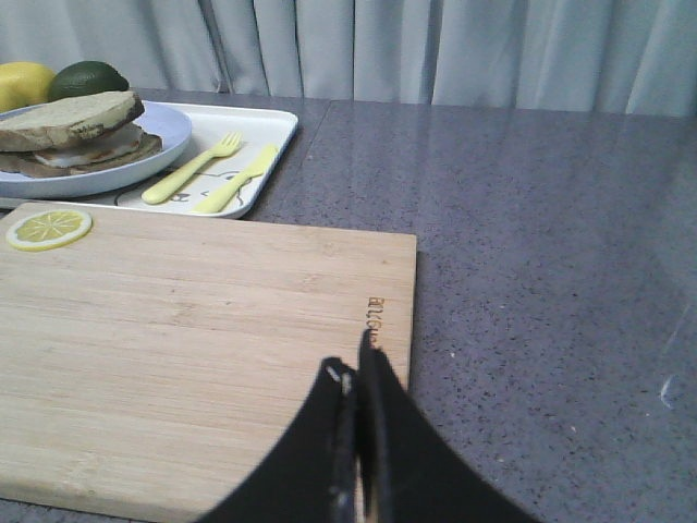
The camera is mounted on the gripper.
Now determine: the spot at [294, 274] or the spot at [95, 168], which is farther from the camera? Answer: The spot at [95, 168].
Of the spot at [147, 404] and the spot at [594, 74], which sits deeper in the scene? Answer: The spot at [594, 74].
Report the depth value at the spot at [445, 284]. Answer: 39.5 cm.
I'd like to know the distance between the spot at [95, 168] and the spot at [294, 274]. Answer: 23.4 cm.
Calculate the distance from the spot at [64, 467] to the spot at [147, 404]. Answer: 4.5 cm.
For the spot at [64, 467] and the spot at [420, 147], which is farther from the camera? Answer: The spot at [420, 147].
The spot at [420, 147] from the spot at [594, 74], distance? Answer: 26.8 cm.
